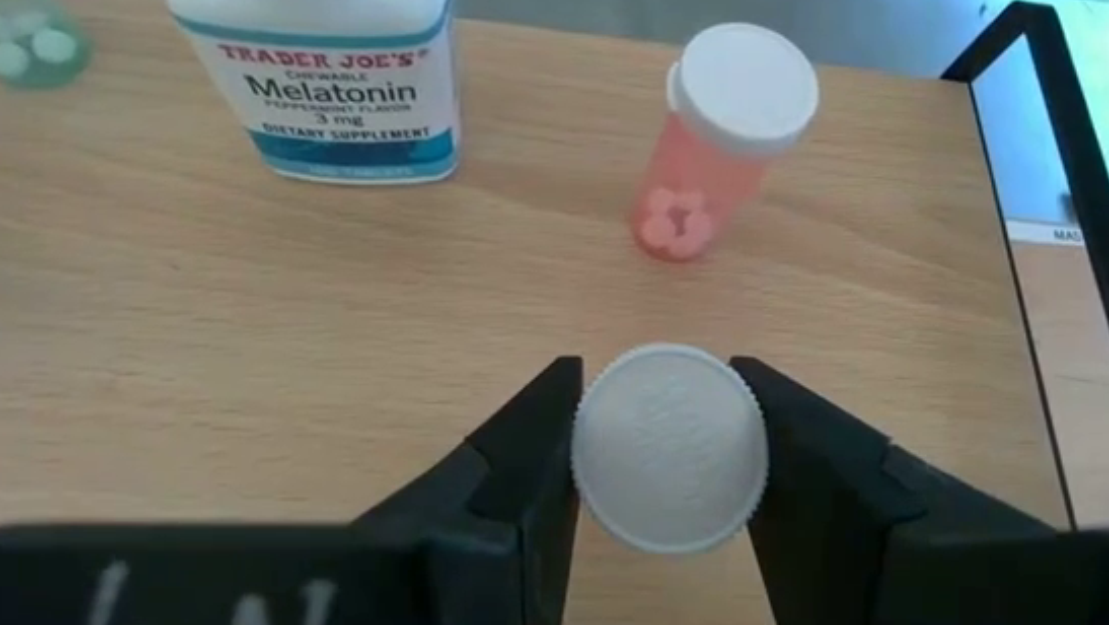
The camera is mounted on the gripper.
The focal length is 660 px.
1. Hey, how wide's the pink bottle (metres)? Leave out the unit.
0.023
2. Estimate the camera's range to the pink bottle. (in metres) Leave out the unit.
0.118
